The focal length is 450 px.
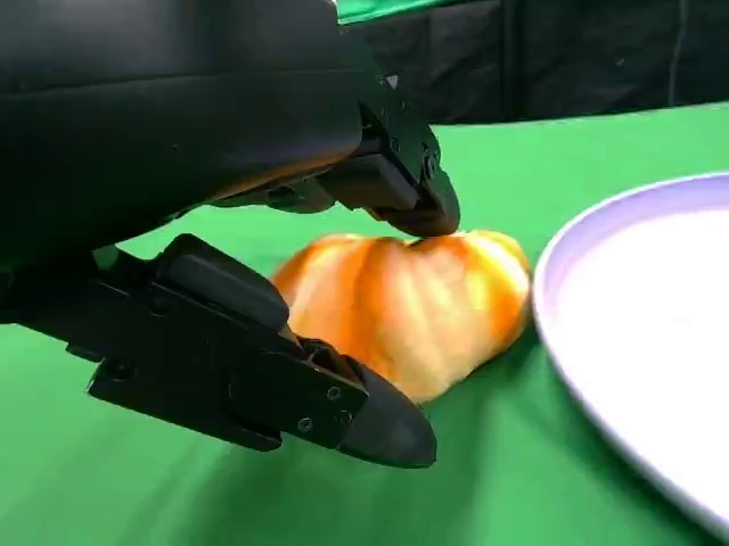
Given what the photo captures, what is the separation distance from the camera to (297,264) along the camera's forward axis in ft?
0.539

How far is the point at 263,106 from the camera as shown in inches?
2.80

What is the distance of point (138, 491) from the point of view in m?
0.150

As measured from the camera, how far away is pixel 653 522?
0.112 meters

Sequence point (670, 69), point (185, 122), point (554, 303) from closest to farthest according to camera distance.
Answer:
point (185, 122) → point (554, 303) → point (670, 69)

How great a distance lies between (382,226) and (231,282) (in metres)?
0.207

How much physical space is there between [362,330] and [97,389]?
7.6cm

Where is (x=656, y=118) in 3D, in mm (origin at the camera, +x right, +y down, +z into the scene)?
(237, -130, 369)

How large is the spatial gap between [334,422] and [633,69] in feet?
2.591

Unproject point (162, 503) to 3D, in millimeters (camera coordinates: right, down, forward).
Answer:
(-68, 75, 144)

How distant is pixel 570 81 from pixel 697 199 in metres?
0.598

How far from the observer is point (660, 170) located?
0.933 feet

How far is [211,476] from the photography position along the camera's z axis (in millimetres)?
150

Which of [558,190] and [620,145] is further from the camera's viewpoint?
[620,145]

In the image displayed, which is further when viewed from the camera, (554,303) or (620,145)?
(620,145)

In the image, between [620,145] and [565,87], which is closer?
[620,145]

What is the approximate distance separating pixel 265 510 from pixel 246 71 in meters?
0.124

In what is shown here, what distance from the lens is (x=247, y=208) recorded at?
36.2 cm

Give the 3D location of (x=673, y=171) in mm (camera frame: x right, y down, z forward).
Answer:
(191, -66, 279)

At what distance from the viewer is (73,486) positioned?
0.156 meters

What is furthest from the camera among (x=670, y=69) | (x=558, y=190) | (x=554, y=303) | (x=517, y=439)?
(x=670, y=69)

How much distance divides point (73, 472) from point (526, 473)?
0.158 metres

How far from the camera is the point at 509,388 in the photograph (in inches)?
6.19
